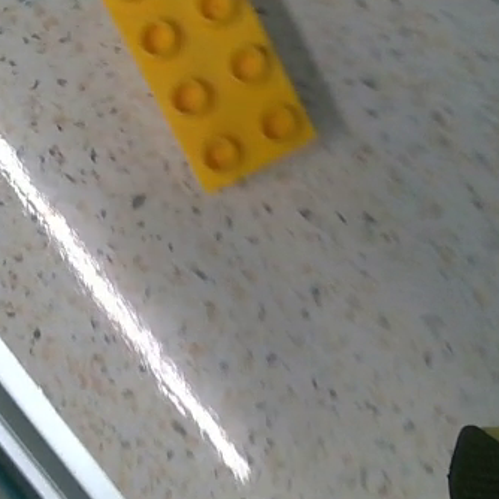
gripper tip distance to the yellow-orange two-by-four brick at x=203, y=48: 9.6 centimeters
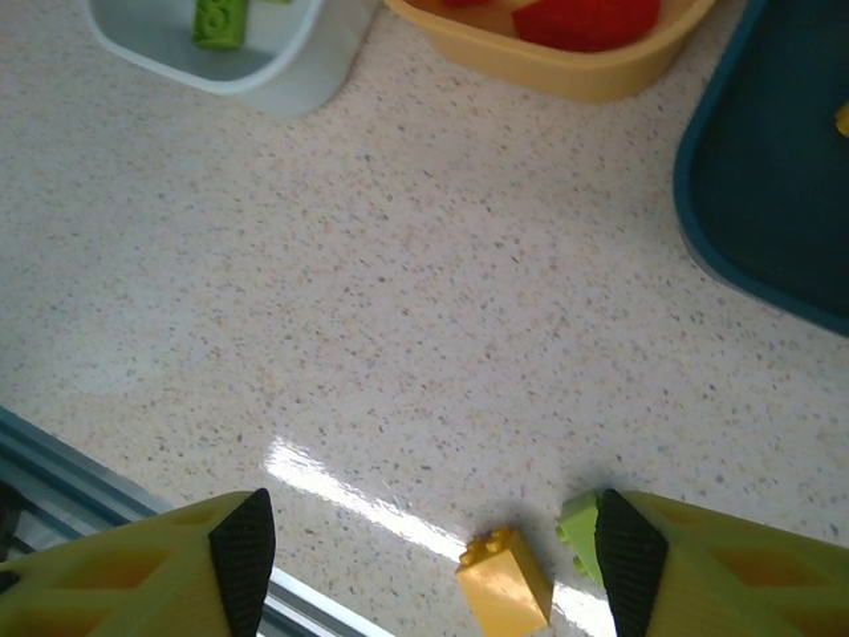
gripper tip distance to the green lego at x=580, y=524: 17.1 centimeters
